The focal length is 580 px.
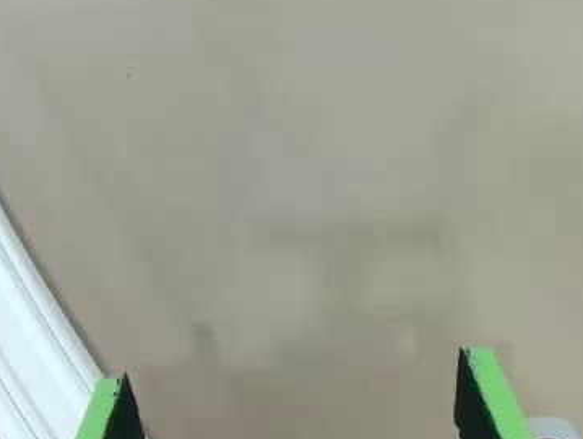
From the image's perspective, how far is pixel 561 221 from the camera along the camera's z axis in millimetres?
236

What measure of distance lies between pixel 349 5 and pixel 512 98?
85 mm

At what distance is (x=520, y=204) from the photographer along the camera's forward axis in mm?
239

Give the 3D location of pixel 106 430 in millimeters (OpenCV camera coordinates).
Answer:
(-39, 44, 114)

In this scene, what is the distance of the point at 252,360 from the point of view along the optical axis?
0.801 ft

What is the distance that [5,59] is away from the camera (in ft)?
0.900

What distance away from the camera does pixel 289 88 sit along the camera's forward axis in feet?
0.837

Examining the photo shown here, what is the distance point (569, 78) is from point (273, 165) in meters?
0.140

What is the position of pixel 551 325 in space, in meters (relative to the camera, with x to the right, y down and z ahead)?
(0.111, 0.045, 0.232)

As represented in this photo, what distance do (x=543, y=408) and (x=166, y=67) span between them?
228 mm

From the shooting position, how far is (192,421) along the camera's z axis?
0.799 feet

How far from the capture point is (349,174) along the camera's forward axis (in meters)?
0.248

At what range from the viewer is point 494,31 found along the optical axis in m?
0.248

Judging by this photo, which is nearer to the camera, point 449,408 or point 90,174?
point 449,408

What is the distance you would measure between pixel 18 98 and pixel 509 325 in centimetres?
25.5

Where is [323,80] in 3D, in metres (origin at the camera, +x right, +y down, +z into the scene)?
(0.014, -0.061, 0.254)

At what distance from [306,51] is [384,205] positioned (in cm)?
7.8

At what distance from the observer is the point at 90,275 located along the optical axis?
256mm

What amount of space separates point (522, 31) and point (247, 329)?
0.182m
